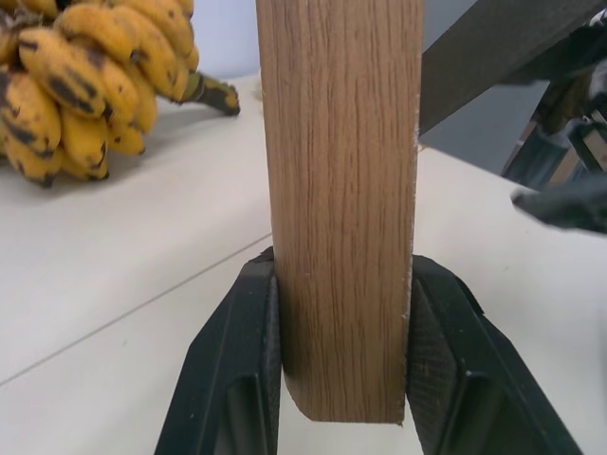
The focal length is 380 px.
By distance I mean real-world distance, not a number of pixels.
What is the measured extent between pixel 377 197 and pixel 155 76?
0.341m

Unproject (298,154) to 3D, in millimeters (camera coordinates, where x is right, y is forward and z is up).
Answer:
(0, 77, 16)

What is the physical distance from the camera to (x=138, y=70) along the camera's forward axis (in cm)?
34.5

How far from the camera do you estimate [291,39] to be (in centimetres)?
7.3

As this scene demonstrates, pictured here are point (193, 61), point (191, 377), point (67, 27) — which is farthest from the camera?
point (193, 61)

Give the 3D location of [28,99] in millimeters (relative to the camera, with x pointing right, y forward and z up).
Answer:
(-201, 276, 98)

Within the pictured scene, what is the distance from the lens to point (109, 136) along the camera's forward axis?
34.2 centimetres

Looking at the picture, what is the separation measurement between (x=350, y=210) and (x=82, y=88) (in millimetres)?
285

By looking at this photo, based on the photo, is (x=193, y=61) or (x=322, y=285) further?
(x=193, y=61)

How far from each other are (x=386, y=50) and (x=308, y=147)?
0.023 metres

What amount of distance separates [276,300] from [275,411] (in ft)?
0.075

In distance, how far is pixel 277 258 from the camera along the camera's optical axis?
0.278 ft

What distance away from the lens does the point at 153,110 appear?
37.3 centimetres

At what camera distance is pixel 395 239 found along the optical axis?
0.250ft

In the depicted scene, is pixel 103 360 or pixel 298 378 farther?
pixel 103 360

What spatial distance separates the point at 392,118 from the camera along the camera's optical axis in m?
0.073

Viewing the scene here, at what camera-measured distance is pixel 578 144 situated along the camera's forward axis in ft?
0.508

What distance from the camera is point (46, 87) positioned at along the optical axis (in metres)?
0.276

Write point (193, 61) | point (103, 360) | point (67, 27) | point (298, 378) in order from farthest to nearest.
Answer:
point (193, 61)
point (67, 27)
point (103, 360)
point (298, 378)

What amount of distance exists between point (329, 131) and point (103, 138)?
0.312m

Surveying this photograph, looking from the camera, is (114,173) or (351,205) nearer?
(351,205)

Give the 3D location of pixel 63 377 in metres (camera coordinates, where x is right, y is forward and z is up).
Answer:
(-0.129, 0.202, -0.080)
